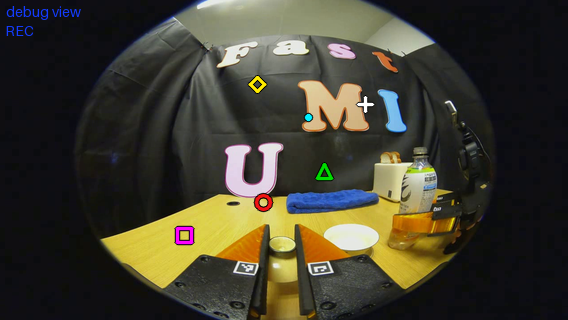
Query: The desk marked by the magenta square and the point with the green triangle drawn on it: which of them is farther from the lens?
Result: point with the green triangle drawn on it
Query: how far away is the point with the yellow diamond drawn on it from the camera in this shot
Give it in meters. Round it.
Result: 0.70
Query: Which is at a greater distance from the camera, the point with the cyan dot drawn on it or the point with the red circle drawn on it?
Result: point with the cyan dot drawn on it
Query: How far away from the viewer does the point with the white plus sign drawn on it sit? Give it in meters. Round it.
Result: 0.66
